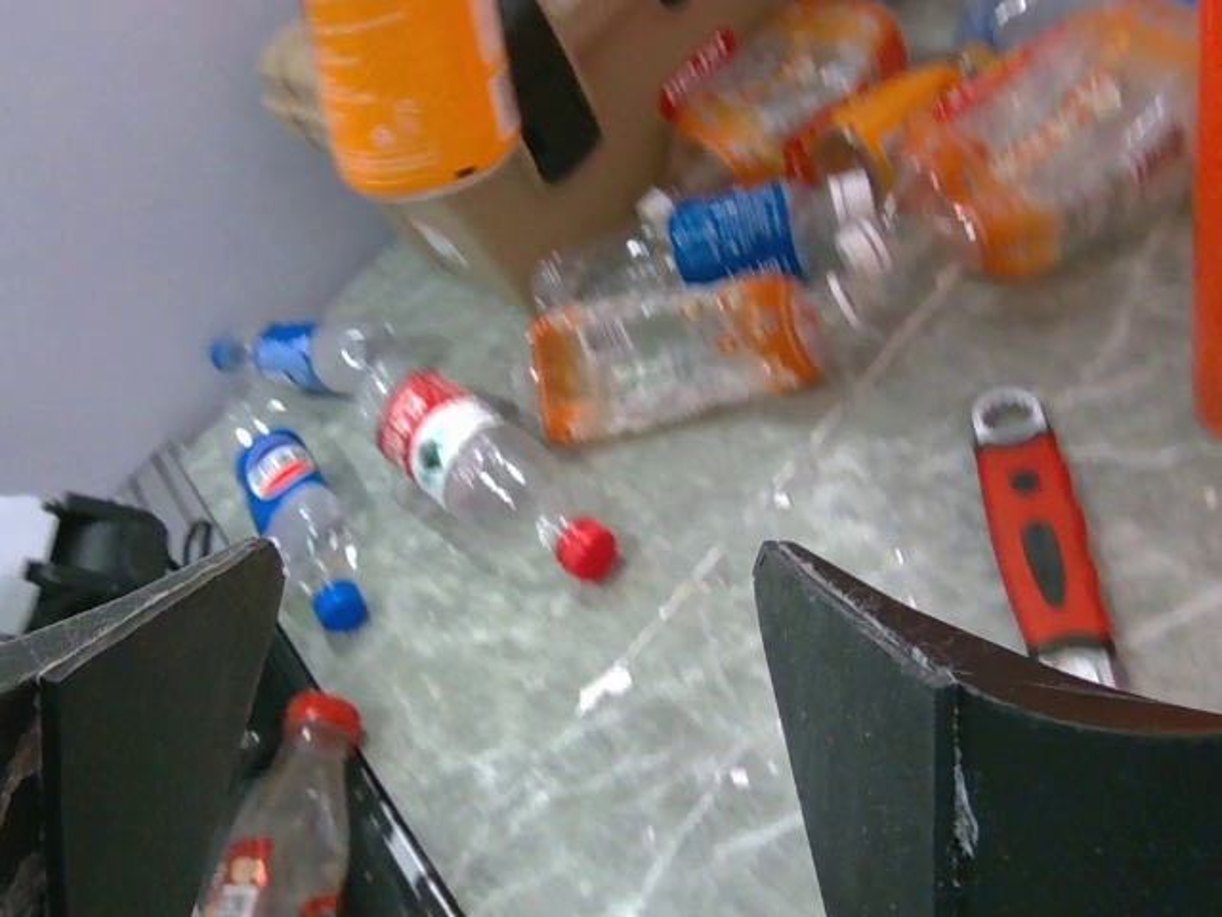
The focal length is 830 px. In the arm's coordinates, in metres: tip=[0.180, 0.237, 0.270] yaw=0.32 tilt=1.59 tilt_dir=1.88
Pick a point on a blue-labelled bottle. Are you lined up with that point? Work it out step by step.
Blue-labelled bottle: pixel (294, 507)
Going straight down, the gripper lands at: (851, 892)
Gap right in the picture ~ -0.294 m
Gap up in the picture ~ 0.255 m
Picture right, in the arm's axes = (cos(yaw), sin(yaw)) = (cos(0.32), sin(0.32)) = (0.949, 0.315)
Picture up, in the arm's axes = (-sin(yaw), cos(yaw)) = (-0.315, 0.949)
Move = gap right * picture right + gap up * picture up = -0.294 * (0.949, 0.315) + 0.255 * (-0.315, 0.949) = (-0.359, 0.149) m
New position = tip + move = (0.180, 0.237) + (-0.359, 0.149) = (-0.179, 0.386) m
Distance to move = sqrt((-0.359)**2 + 0.149**2) = 0.389 m
Lined up (within 0.02 m)? 0.389 >= 0.02, so no
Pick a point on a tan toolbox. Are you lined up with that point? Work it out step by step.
Tan toolbox: pixel (491, 224)
Going straight down, the gripper lands at: (851, 892)
Gap right in the picture ~ -0.112 m
Gap up in the picture ~ 0.380 m
Picture right, in the arm's axes = (cos(yaw), sin(yaw)) = (cos(0.32), sin(0.32)) = (0.949, 0.315)
Picture up, in the arm's axes = (-sin(yaw), cos(yaw)) = (-0.315, 0.949)
Move = gap right * picture right + gap up * picture up = -0.112 * (0.949, 0.315) + 0.380 * (-0.315, 0.949) = (-0.226, 0.325) m
New position = tip + move = (0.180, 0.237) + (-0.226, 0.325) = (-0.046, 0.562) m
Distance to move = sqrt((-0.226)**2 + 0.325**2) = 0.396 m
Lined up (within 0.02 m)? 0.396 >= 0.02, so no
